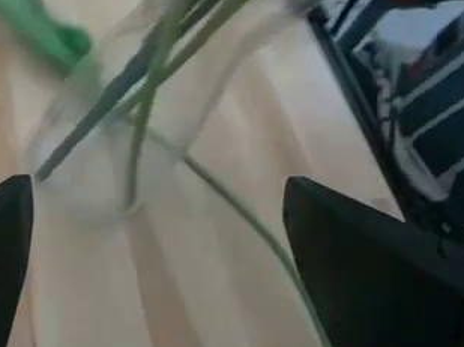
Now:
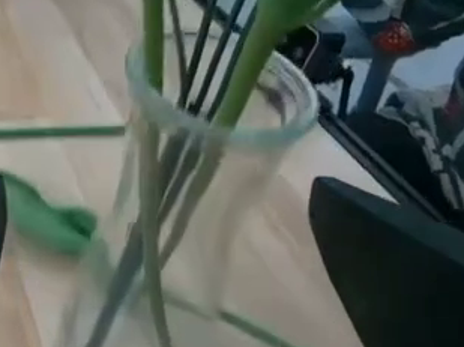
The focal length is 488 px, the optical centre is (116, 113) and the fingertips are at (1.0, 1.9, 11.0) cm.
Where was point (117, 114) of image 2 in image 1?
out of view
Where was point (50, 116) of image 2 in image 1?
out of view
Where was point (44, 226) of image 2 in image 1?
[42, 35]
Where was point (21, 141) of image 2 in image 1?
out of view
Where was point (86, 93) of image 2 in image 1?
out of view
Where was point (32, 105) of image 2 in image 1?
out of view
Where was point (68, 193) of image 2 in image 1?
[70, 15]
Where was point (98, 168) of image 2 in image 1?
[103, 2]
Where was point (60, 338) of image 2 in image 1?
[36, 135]
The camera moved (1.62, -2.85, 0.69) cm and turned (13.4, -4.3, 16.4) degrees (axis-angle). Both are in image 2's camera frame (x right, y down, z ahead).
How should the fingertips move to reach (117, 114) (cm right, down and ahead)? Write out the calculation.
Same point in image 1: out of view, so can't triangulate
Estimated depth ≈ 33.2 cm
Right of the camera = (x - centre x) · depth / focal length = (117 - 116) · 33.2 / 488 = 0.1 cm
Down from the camera = (y - centre y) · depth / focal length = (114 - 113) · 33.2 / 488 = 0.1 cm
From the fingertips = (right, down, depth) - fingertips = (0.1, 0.1, 33.2) - (1.0, 1.9, 11.0) = (-0.9, -1.8, 22.2) cm
Is that point where the fingertips would close? no
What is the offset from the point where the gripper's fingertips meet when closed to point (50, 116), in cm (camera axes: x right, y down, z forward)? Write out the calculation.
Same point in image 1: out of view, so can't triangulate
Estimated depth ≈ 32.0 cm
Right of the camera = (x - centre x) · depth / focal length = (50 - 116) · 32.0 / 488 = -4.3 cm
Down from the camera = (y - centre y) · depth / focal length = (116 - 113) · 32.0 / 488 = 0.2 cm
From the fingertips = (right, down, depth) - fingertips = (-4.3, 0.2, 32.0) - (1.0, 1.9, 11.0) = (-5.3, -1.7, 21.0) cm
Is that point where the fingertips would close? no
